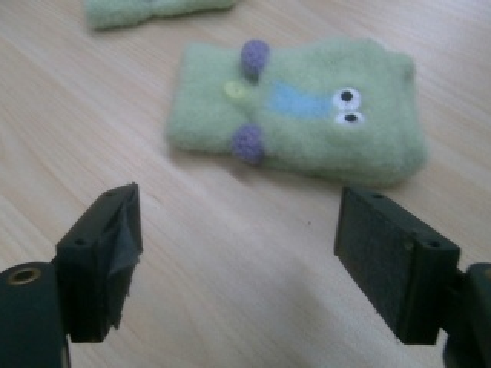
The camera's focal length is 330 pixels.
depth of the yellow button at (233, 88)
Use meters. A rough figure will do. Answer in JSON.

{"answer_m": 0.15}

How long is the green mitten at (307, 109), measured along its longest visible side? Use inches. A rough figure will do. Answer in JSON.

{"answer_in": 4}

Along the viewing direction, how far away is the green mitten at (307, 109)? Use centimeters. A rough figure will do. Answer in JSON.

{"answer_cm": 14}

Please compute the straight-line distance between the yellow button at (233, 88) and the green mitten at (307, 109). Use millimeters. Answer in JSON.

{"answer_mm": 35}

